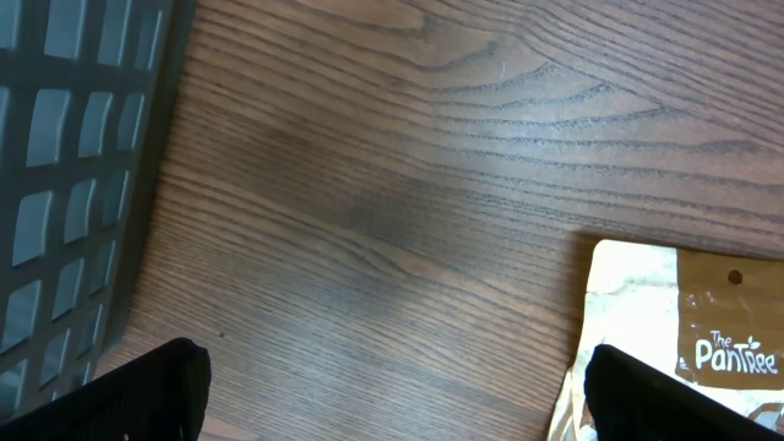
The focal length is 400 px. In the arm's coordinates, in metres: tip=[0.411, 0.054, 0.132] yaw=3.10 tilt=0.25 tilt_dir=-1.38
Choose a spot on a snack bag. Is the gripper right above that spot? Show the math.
Snack bag: at (684, 306)
Where the gripper would land: (406, 228)
Gap right in the picture ≈ 0.156 m
Gap up in the picture ≈ -0.039 m
Picture right, in the arm's axes = (cos(yaw), sin(yaw)) = (cos(3.10), sin(3.10)) = (-0.999, 0.042)
Picture up, in the arm's axes = (-sin(yaw), cos(yaw)) = (-0.042, -0.999)
Move = gap right × picture right + gap up × picture up = 0.156 × (-0.999, 0.042) + (-0.039) × (-0.042, -0.999) = (-0.154, 0.046) m
New position = tip + move = (0.411, 0.054) + (-0.154, 0.046) = (0.257, 0.100) m
Length of the move = √((-0.154)² + 0.046²) = 0.161 m
Lined up (within 0.02 m)? 0.161 ≥ 0.02, so no
